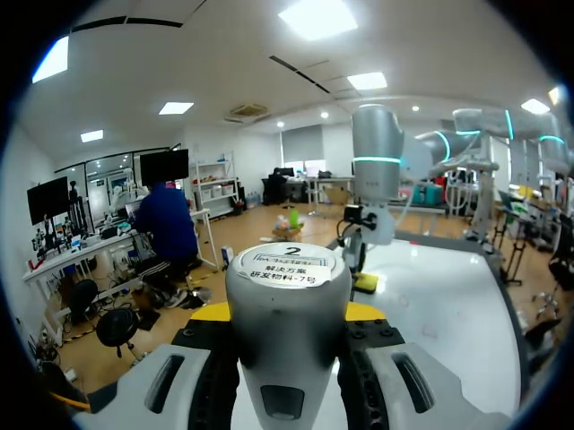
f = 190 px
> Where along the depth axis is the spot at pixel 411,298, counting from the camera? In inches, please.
roughly 14.1 inches
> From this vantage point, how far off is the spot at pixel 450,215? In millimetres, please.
roughly 3353 millimetres
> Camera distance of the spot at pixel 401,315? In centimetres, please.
roughly 31.5 centimetres
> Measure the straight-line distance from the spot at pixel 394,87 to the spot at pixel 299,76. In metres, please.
roughly 1.773 metres
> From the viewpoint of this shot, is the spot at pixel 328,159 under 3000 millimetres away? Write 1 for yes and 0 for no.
0
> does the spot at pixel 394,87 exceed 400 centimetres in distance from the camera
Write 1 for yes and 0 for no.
0
